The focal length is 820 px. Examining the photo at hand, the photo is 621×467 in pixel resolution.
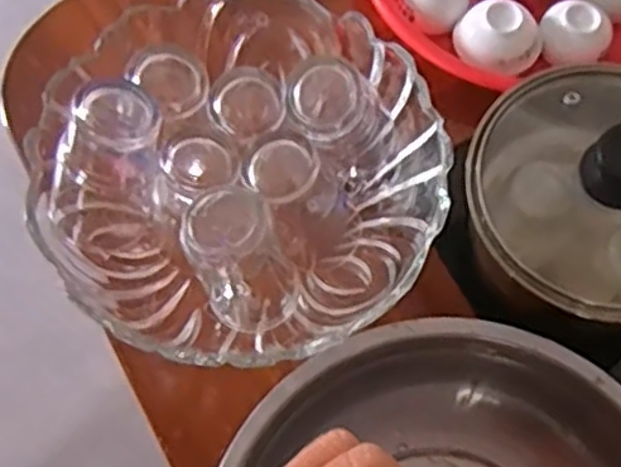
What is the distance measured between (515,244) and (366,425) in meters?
0.15

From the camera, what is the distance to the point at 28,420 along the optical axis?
1200 millimetres

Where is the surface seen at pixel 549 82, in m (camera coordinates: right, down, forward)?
(0.148, -0.092, 0.509)

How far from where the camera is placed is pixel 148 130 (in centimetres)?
42.0

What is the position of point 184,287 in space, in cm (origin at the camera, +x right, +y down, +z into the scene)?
(-7.7, 3.3, 50.3)

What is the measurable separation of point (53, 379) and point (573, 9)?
92.4 centimetres

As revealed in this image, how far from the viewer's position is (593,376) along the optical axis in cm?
44.7

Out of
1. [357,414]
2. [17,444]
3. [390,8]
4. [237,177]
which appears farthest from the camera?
[17,444]

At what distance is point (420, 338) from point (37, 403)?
2.973 ft

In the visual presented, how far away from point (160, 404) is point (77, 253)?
4.19 inches

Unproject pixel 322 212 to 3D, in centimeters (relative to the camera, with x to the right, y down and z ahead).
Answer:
(0.8, -1.2, 50.7)

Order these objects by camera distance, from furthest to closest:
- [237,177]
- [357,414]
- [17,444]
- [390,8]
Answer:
[17,444]
[390,8]
[357,414]
[237,177]

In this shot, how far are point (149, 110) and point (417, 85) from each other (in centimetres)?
16.3

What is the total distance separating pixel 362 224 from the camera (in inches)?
20.05

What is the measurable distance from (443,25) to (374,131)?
0.15m

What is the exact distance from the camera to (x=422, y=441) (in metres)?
0.49

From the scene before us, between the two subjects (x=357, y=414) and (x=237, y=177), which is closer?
(x=237, y=177)

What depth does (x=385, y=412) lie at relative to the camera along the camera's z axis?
49.3 centimetres

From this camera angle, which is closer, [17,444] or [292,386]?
[292,386]

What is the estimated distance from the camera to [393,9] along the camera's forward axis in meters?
0.62

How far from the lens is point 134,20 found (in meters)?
0.50

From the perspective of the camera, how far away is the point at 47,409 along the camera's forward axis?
1.21 meters

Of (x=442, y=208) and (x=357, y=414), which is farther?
(x=357, y=414)
